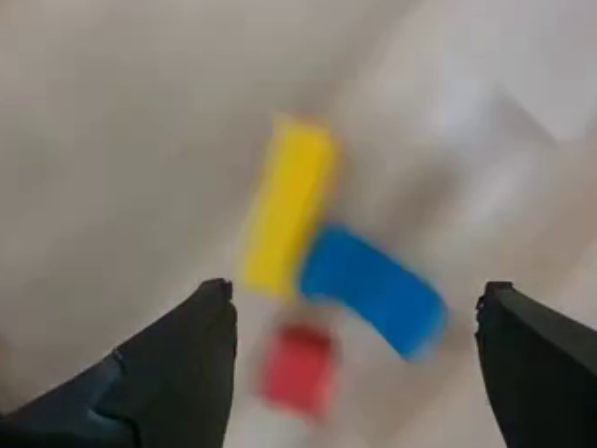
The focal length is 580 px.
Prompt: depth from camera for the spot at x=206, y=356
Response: 8.3 cm

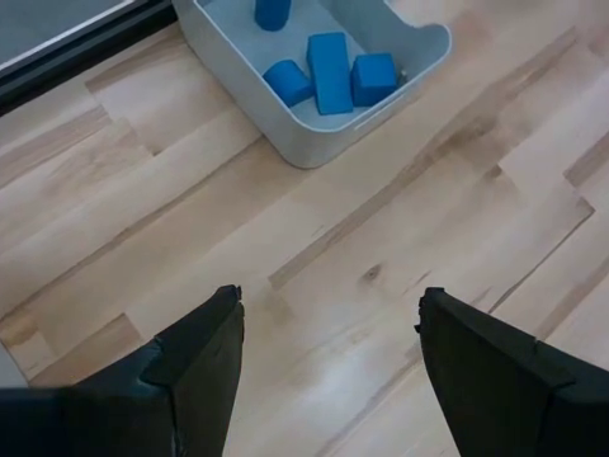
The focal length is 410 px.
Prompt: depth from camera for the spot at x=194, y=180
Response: 32.4 cm

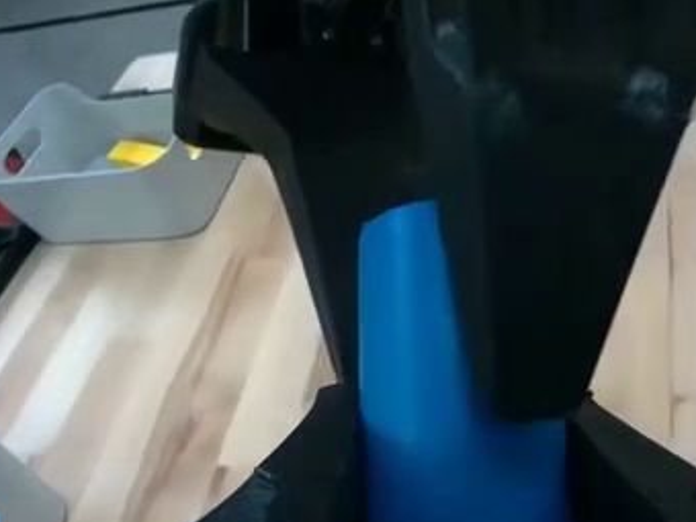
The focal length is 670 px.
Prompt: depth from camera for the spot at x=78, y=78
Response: 302.5 cm

